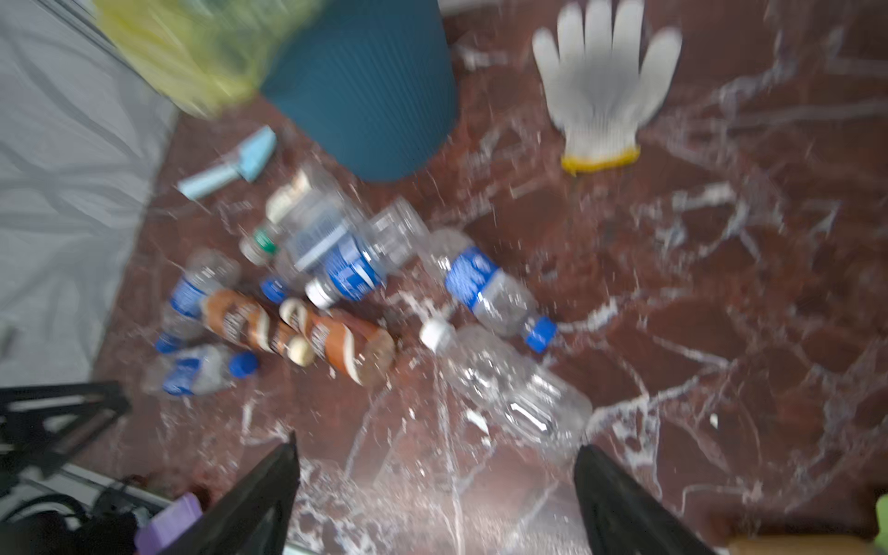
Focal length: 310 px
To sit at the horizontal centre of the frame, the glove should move left.
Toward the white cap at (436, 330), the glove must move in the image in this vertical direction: down.
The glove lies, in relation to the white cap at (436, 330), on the right side of it in the image.
